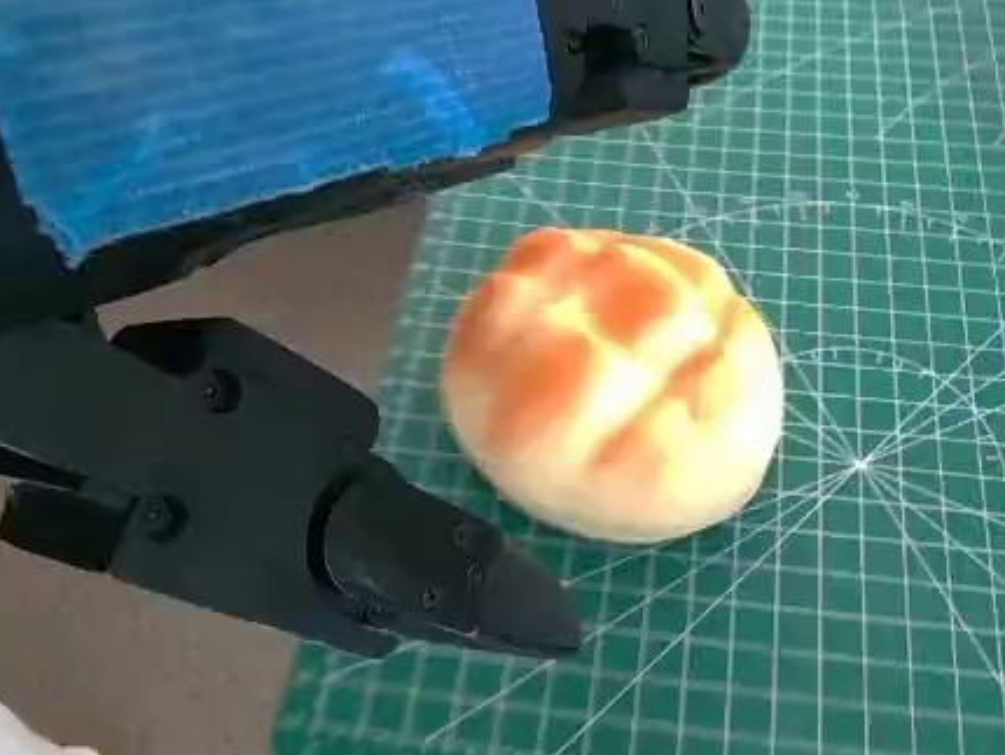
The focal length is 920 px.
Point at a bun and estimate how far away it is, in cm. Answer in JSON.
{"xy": [613, 379], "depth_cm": 18.0}
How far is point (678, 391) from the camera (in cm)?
18.2
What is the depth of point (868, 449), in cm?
23.0
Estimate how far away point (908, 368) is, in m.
0.243
